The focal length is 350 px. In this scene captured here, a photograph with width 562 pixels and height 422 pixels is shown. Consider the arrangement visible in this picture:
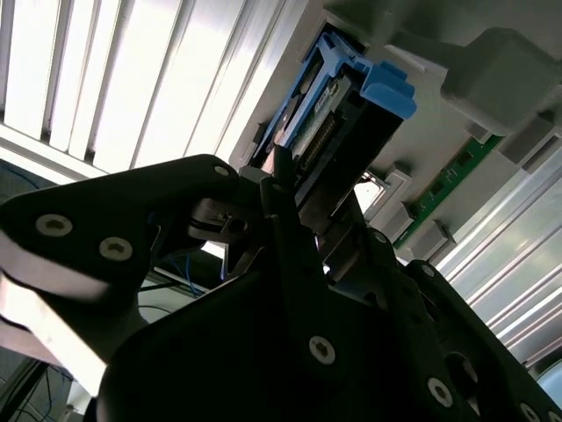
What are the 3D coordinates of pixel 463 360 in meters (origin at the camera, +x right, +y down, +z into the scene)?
(0.050, 0.041, 0.093)

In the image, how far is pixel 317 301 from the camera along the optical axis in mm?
78

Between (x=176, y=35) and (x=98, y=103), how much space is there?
90 mm

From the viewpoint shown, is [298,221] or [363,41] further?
[363,41]

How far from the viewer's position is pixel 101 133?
301 millimetres

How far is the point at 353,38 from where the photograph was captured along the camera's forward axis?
23.8 cm

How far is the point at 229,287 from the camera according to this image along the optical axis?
81 millimetres

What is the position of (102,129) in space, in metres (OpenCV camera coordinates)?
(-0.154, -0.069, 0.299)

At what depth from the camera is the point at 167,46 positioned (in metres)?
0.260

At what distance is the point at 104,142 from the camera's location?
30.5cm

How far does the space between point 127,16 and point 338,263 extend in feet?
0.793

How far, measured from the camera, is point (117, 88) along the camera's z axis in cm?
27.9

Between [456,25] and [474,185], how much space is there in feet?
0.409

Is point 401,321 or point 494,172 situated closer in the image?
point 401,321

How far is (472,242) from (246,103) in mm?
241

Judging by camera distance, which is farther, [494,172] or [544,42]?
[494,172]

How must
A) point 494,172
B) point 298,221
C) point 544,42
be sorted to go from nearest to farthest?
point 298,221
point 544,42
point 494,172

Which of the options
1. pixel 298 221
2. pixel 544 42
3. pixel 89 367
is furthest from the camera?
pixel 544 42

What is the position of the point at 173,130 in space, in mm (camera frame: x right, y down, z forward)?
(-90, -66, 294)

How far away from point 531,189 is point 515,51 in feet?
0.733

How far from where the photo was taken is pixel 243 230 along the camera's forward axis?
11.4cm

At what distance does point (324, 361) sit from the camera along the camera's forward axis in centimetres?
6.5

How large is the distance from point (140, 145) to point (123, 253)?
0.850 feet
